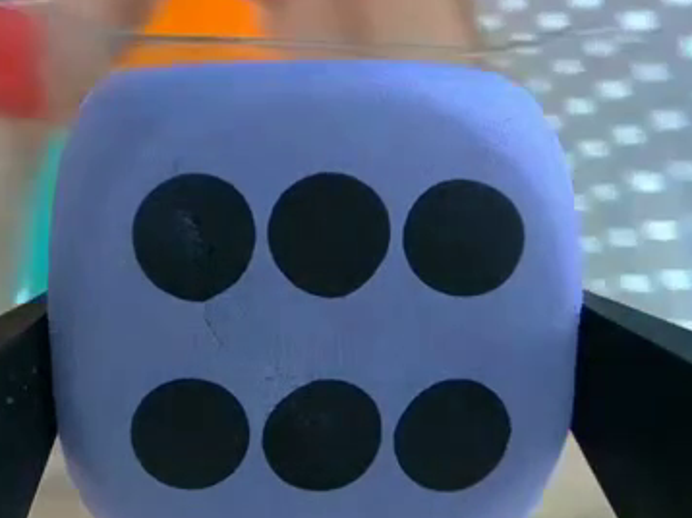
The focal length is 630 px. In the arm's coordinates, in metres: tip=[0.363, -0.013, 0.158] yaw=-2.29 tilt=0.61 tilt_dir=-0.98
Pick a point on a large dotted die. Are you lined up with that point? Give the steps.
Large dotted die: pixel (317, 263)
Spot straight below the gripper: (322, 323)
Offset right in the image ~ -0.007 m
Offset up in the image ~ 0.008 m
Image right, in the arm's axes = (cos(yaw), sin(yaw)) = (cos(-2.29), sin(-2.29)) = (-0.659, -0.752)
Image up, in the arm's axes = (-sin(yaw), cos(yaw)) = (0.752, -0.659)
Move = offset right * image right + offset up * image up = -0.007 * (-0.659, -0.752) + 0.008 * (0.752, -0.659) = (0.011, 0.000) m
Target = tip + move = (0.363, -0.013) + (0.011, 0.000) = (0.374, -0.013) m
Length of the move = sqrt(0.011**2 + 0.000**2) = 0.011 m
Lined up (within 0.02 m)? 0.011 < 0.02, so yes
